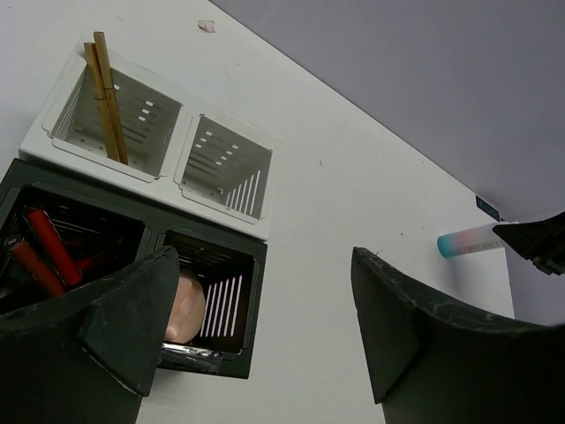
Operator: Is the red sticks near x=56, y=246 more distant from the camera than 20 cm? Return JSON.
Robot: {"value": true}
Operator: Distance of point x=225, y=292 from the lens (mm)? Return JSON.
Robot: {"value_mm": 313}
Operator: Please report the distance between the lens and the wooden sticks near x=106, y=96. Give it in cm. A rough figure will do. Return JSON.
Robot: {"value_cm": 27}
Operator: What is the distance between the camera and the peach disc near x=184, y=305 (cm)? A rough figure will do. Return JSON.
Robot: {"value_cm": 30}
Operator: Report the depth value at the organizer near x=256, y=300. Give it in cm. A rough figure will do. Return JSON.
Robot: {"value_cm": 28}
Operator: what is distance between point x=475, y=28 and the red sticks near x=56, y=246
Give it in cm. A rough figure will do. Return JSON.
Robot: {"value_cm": 60}
